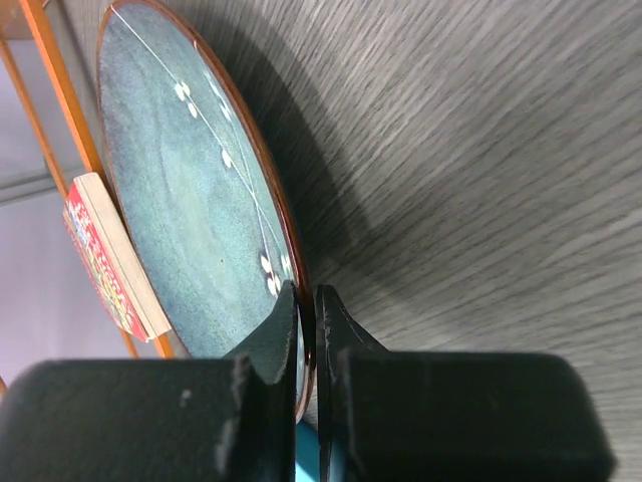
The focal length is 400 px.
### Of the spot at pixel column 527, row 335 and the spot at pixel column 562, row 33, which is a longer way from the camera?
[A] the spot at pixel column 562, row 33 [B] the spot at pixel column 527, row 335
B

### Of the spot at pixel column 301, row 50 and the spot at pixel column 369, row 308, which is a longer way from the camera?
[A] the spot at pixel column 369, row 308 [B] the spot at pixel column 301, row 50
A

### Of the spot at pixel column 342, row 87 and the spot at pixel column 17, row 175, which is a longer way from the camera?
[A] the spot at pixel column 342, row 87 [B] the spot at pixel column 17, row 175
B

### Let me know the depth of the spot at pixel column 430, row 214.
[A] 43.4 cm [B] 82.7 cm [C] 22.8 cm [D] 12.0 cm
D

### Now find how far the spot at pixel column 17, row 175 is from the spot at pixel column 301, row 50.
[A] 166.9 cm [B] 58.6 cm [C] 281.6 cm [D] 98.9 cm
B

### I want to know how far the spot at pixel column 562, row 33 is from the spot at pixel column 527, row 335.
[A] 4.9 cm [B] 3.2 cm [C] 7.7 cm [D] 2.0 cm
C

### What distance separates the spot at pixel column 342, row 87 from the spot at pixel column 430, row 214?
[A] 2.6 cm [B] 4.9 cm
B

